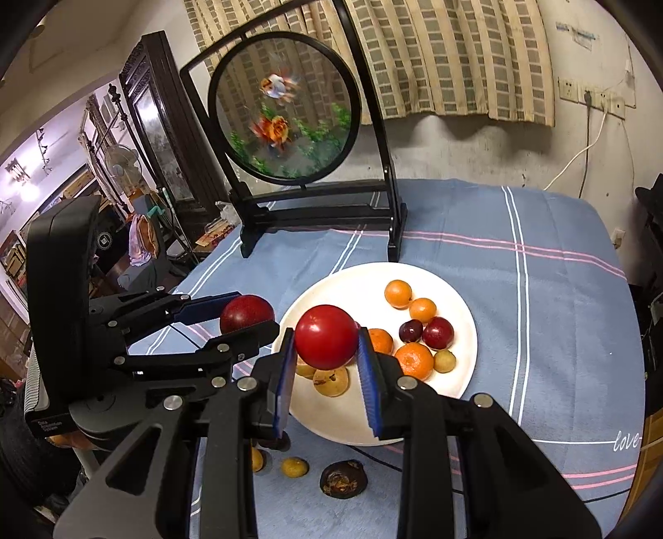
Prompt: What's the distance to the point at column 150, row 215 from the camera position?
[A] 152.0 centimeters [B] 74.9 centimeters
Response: [A] 152.0 centimeters

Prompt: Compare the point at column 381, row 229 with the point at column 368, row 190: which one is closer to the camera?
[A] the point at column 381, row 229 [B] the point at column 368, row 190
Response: [B] the point at column 368, row 190

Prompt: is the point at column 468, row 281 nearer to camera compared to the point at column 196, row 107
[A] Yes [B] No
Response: [A] Yes

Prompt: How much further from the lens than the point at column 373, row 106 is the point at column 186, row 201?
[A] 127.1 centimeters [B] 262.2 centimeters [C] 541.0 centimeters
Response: [A] 127.1 centimeters

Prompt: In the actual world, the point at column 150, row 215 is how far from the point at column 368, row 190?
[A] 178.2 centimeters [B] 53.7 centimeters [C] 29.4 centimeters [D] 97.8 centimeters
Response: [A] 178.2 centimeters

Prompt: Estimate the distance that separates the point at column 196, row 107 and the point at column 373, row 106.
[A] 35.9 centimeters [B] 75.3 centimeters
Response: [A] 35.9 centimeters

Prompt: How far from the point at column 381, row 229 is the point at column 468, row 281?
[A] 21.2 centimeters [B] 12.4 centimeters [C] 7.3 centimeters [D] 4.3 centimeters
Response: [A] 21.2 centimeters

